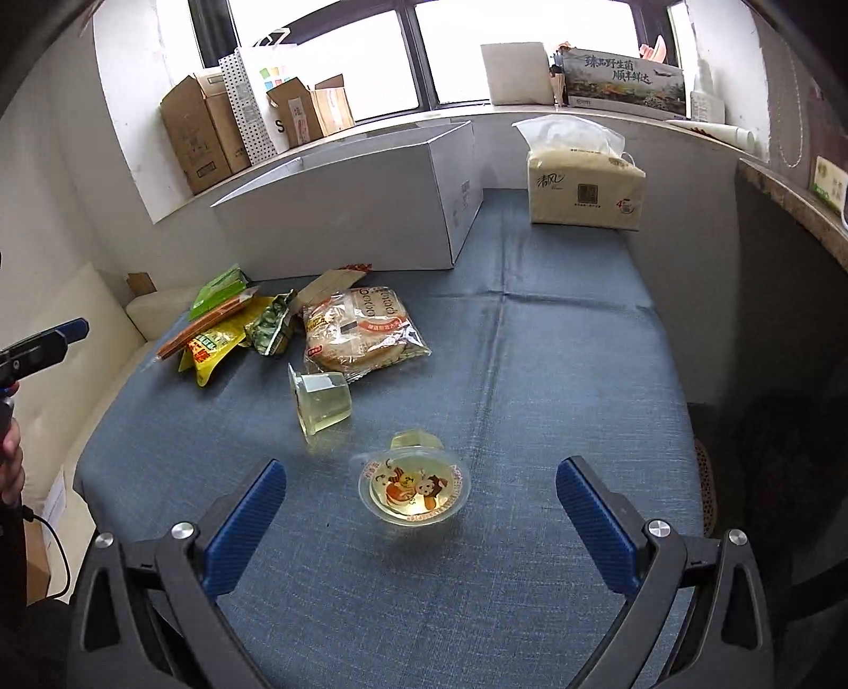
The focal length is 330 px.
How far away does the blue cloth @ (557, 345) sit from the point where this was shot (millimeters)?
200 mm.
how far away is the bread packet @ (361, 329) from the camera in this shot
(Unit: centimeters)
22.0 cm.
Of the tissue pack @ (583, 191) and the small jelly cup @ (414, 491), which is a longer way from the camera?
The tissue pack.
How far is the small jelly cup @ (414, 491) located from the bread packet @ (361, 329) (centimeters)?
12.4 cm.
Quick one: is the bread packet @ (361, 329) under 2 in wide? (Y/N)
N.
